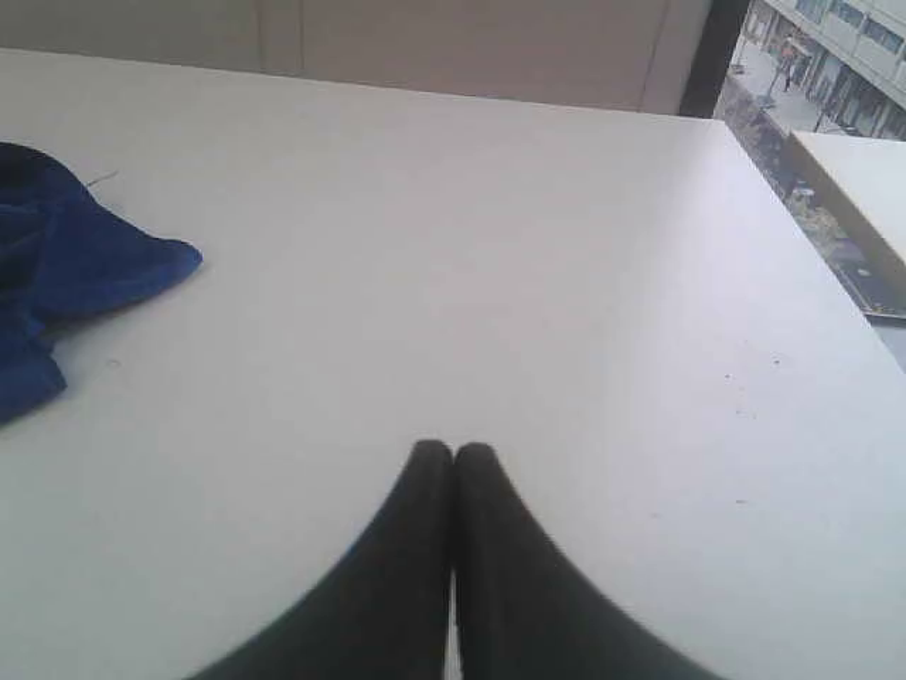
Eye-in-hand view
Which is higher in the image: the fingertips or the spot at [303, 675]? The fingertips are higher in the image.
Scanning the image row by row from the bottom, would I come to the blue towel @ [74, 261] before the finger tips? No.
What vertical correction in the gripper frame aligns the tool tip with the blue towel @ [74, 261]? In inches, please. Go 1.7 in down.
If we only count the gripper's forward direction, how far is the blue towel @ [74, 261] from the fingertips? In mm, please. Approximately 283 mm.
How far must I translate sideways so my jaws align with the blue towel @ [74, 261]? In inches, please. 8.2 in to the left, more or less.
